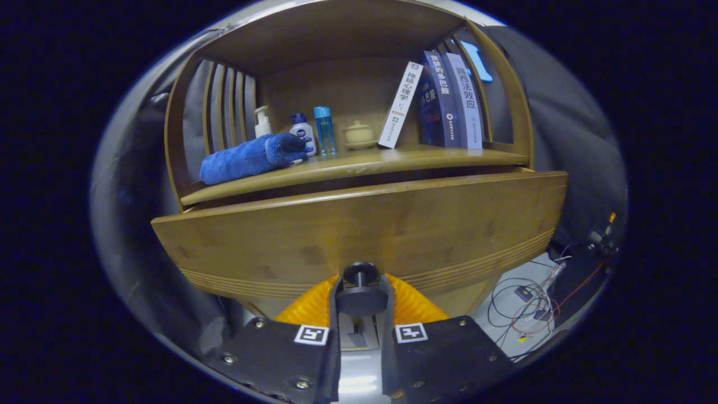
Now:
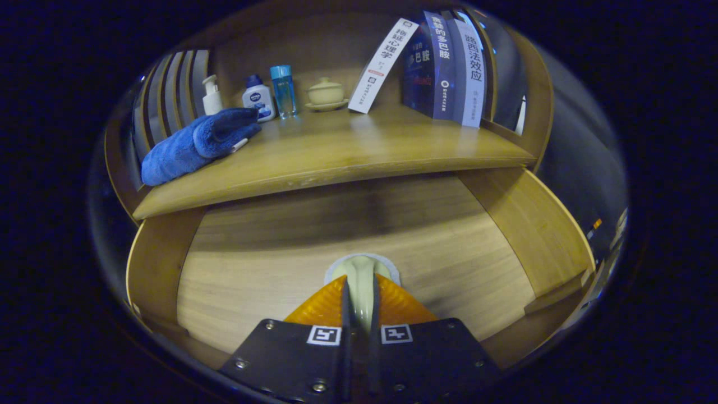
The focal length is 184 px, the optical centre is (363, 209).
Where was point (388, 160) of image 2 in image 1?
[414, 159]
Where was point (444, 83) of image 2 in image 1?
[449, 116]
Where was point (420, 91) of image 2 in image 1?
[433, 127]
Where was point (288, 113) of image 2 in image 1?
[327, 150]
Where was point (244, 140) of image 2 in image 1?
[300, 160]
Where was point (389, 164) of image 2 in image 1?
[415, 161]
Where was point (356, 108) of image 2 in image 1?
[385, 143]
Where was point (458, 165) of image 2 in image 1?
[464, 162]
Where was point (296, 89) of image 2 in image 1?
[334, 130]
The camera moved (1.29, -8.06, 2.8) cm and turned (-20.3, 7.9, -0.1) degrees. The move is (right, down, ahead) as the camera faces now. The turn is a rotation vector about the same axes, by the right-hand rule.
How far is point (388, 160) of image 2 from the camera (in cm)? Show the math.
Match in image 1: (414, 159)
Lens distortion: too large to triangulate
Depth by eye ≈ 12.8 cm
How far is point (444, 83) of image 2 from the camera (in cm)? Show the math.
Match in image 1: (449, 116)
Lens distortion: too large to triangulate
Depth by eye ≈ 18.2 cm
